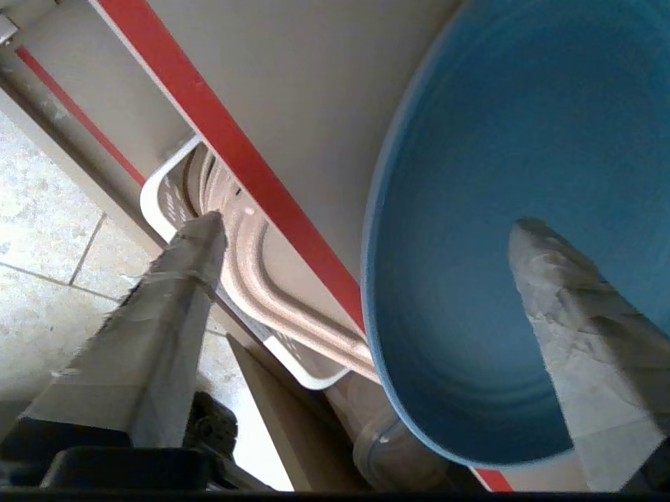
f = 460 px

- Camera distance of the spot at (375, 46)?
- about 5.1 inches
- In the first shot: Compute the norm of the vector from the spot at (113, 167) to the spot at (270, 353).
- about 11.5 inches
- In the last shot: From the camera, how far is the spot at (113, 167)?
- about 19.8 inches
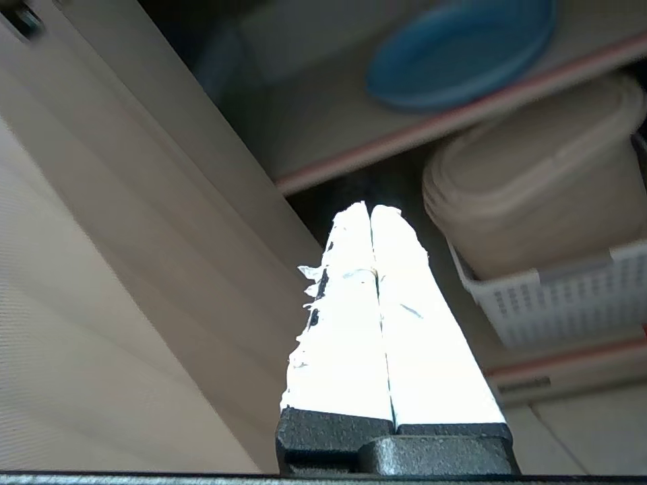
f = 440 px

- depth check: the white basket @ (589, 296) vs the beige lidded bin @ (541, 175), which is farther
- the white basket
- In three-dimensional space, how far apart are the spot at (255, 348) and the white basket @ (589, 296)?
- about 17.4 inches
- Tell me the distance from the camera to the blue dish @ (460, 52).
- about 18.8 inches
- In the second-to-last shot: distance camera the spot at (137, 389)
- about 2.8 inches
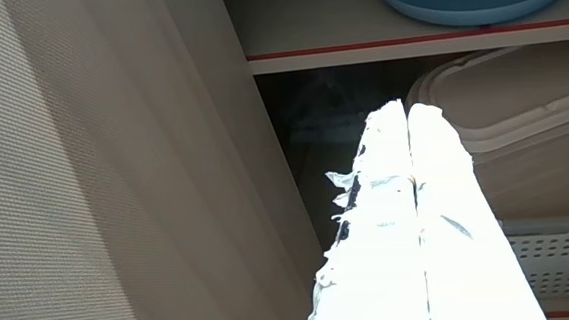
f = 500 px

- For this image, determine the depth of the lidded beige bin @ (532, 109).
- about 17.9 inches
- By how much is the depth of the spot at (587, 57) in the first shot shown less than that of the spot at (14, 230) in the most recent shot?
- 2.3 inches
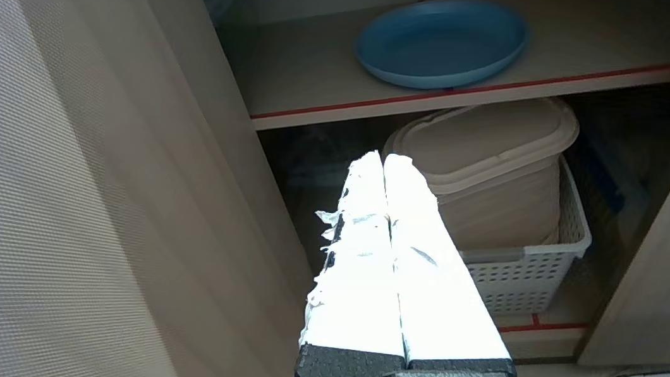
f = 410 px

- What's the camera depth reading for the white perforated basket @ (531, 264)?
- about 21.6 inches
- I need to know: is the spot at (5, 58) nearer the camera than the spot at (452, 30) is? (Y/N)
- Y
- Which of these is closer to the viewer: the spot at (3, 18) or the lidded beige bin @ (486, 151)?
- the spot at (3, 18)
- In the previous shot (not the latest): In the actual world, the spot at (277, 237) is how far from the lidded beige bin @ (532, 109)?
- about 11.2 inches
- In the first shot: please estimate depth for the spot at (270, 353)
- about 22.9 inches
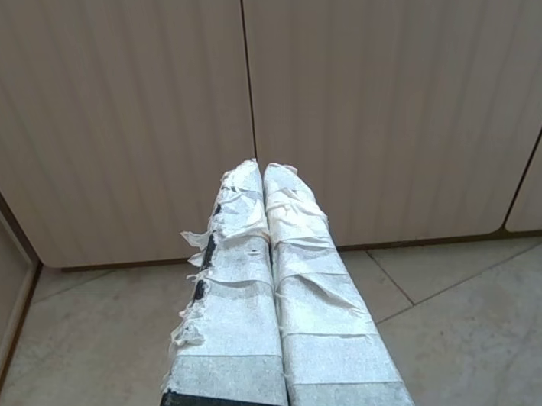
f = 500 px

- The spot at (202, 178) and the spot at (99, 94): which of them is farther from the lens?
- the spot at (202, 178)
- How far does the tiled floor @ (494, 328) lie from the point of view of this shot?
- about 32.5 inches
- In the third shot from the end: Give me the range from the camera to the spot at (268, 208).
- about 18.8 inches
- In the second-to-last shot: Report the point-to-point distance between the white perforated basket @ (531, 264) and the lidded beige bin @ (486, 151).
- about 7.1 inches
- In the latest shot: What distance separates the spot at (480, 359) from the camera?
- about 31.1 inches
